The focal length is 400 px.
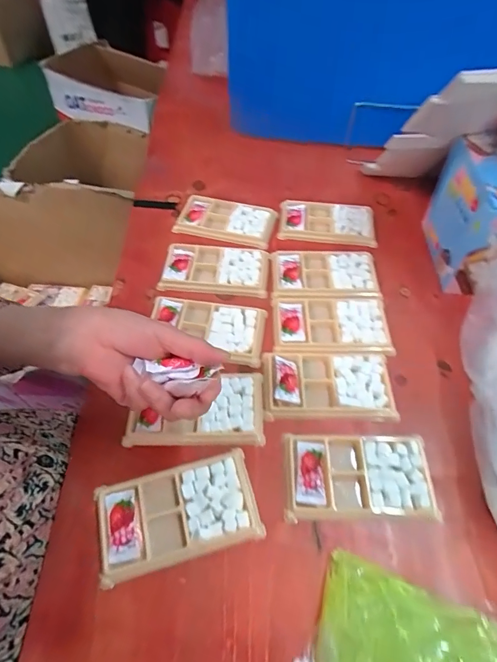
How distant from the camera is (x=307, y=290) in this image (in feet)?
1.663

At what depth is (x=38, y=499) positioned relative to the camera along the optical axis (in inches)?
14.36

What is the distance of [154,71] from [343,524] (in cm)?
182.4

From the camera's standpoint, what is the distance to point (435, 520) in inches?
14.24

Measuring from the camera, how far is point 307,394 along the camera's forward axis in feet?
1.390

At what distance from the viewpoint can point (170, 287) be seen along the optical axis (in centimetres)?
50.9

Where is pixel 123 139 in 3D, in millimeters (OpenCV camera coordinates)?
(-472, -725, 1525)

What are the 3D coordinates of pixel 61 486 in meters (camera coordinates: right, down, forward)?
(-0.183, 0.152, 0.395)

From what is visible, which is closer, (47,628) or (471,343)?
(47,628)

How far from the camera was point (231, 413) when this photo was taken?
409mm

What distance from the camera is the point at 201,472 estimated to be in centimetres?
37.3

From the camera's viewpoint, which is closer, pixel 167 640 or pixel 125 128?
pixel 167 640

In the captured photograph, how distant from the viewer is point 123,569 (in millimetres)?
327

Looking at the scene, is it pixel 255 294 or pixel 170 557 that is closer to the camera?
pixel 170 557

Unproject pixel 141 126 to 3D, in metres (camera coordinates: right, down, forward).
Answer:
(-0.387, -0.743, 1.467)

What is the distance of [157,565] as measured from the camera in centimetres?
33.0

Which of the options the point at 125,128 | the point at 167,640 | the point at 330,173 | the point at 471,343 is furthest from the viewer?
the point at 125,128

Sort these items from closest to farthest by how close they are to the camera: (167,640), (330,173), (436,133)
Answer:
(167,640) → (436,133) → (330,173)

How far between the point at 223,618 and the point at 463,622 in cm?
17.6

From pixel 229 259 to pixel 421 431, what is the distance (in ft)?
1.013

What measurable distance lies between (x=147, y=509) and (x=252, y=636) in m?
0.128

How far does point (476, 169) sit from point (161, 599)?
0.539 meters

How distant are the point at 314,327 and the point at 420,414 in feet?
0.491
